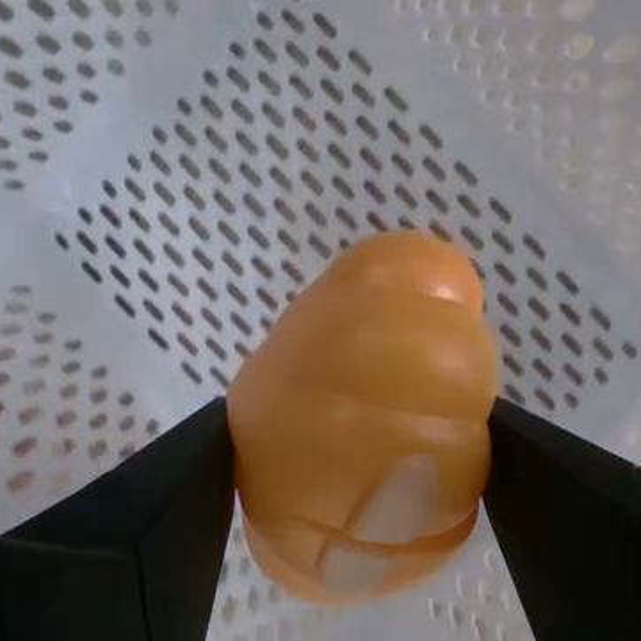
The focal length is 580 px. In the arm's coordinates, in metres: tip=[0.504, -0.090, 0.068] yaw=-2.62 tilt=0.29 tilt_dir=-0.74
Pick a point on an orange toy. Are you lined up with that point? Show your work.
Orange toy: at (362, 390)
Going straight down, the gripper lands at: (364, 419)
Offset right in the picture ≈ -0.001 m
Offset up in the picture ≈ 0.011 m
Picture right, in the arm's axes = (cos(yaw), sin(yaw)) = (cos(-2.62), sin(-2.62)) = (-0.867, -0.498)
Picture up, in the arm's axes = (-sin(yaw), cos(yaw)) = (0.498, -0.867)
Move = offset right × picture right + offset up × picture up = -0.001 × (-0.867, -0.498) + 0.011 × (0.498, -0.867) = (0.006, -0.009) m
Goal = tip + move = (0.504, -0.090) + (0.006, -0.009) = (0.510, -0.099) m
Distance to move = √(0.006² + (-0.009)²) = 0.011 m
Lined up (within 0.02 m)? 0.011 < 0.02, so yes
